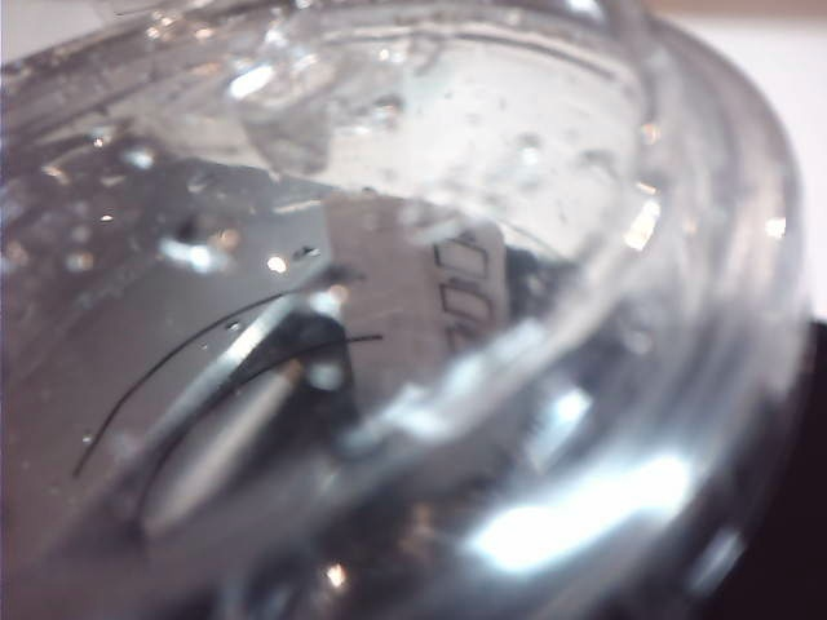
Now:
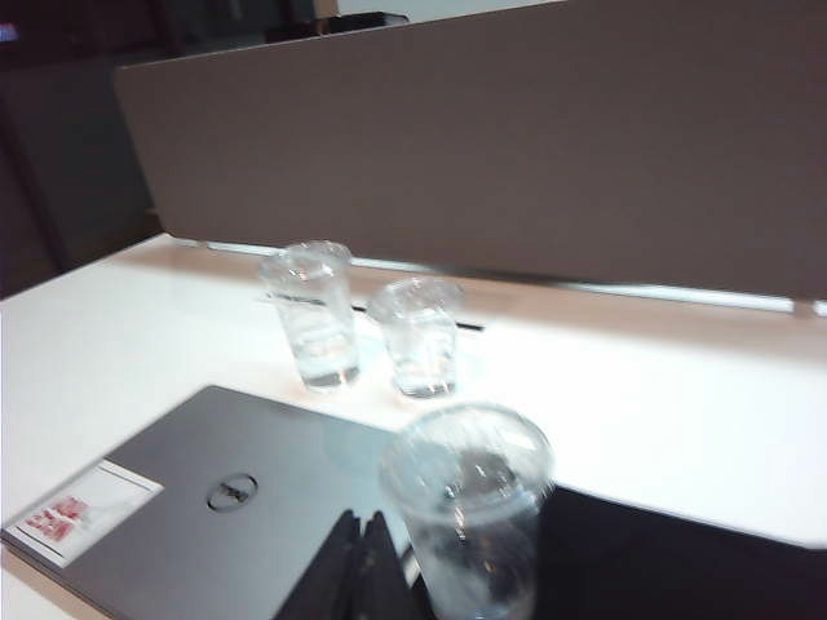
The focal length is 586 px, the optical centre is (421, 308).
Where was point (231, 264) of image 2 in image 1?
out of view
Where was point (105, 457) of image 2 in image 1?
out of view
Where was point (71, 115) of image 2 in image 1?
out of view
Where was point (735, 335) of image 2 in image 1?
out of view
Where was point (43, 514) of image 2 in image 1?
out of view
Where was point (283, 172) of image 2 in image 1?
out of view
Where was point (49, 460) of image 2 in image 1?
out of view
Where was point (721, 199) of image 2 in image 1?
out of view
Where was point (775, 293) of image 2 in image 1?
out of view
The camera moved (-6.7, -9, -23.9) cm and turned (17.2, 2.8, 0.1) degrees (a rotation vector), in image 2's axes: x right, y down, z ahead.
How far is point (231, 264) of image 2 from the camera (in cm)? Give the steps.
In image 1: out of view, so can't triangulate
Depth ≈ 106.2 cm
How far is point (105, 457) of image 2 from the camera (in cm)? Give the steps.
In image 1: out of view, so can't triangulate
Depth ≈ 55.0 cm
